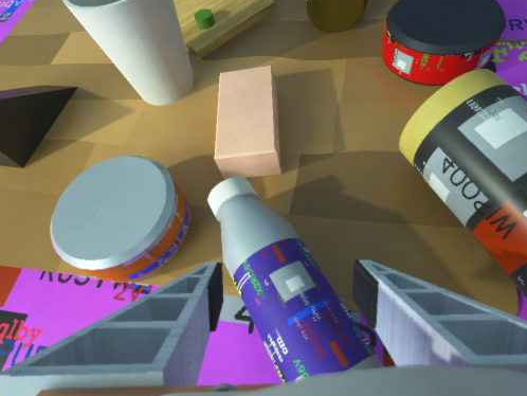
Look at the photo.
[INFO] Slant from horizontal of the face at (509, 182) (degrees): 43
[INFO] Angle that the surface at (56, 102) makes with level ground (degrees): 90
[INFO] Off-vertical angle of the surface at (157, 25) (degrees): 7
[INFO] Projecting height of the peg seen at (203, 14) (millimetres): 10
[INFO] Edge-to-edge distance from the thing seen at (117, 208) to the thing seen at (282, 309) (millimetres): 20
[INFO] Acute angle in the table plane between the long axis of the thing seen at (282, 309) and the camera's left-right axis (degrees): 63
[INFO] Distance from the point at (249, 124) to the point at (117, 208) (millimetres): 105
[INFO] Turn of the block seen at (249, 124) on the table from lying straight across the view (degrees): 89
